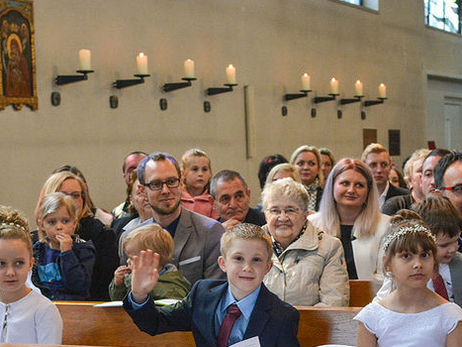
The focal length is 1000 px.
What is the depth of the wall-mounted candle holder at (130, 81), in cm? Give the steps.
Endpoints: (111, 86), (149, 76)
Actual size ~ 36.4 cm
Apparent size = sqrt((149 - 111)**2 + (86 - 76)**2) = 39 px
Depth = focal length * actual size / apparent size = 1000 * 36.4 / 39 = 933.3 cm
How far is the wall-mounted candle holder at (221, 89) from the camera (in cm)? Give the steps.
Endpoints: (205, 92), (237, 85)
Actual size ~ 36.1 cm
Apparent size = sqrt((237 - 205)**2 + (92 - 85)**2) = 33 px
Depth = focal length * actual size / apparent size = 1000 * 36.1 / 33 = 1093.9 cm
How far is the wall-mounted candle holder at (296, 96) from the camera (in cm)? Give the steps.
Endpoints: (282, 98), (307, 94)
Actual size ~ 32.5 cm
Apparent size = sqrt((307 - 282)**2 + (98 - 94)**2) = 25 px
Depth = focal length * actual size / apparent size = 1000 * 32.5 / 25 = 1300.0 cm
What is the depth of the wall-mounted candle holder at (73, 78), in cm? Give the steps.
Endpoints: (53, 81), (93, 72)
Actual size ~ 35.4 cm
Apparent size = sqrt((93 - 53)**2 + (81 - 72)**2) = 41 px
Depth = focal length * actual size / apparent size = 1000 * 35.4 / 41 = 863.4 cm
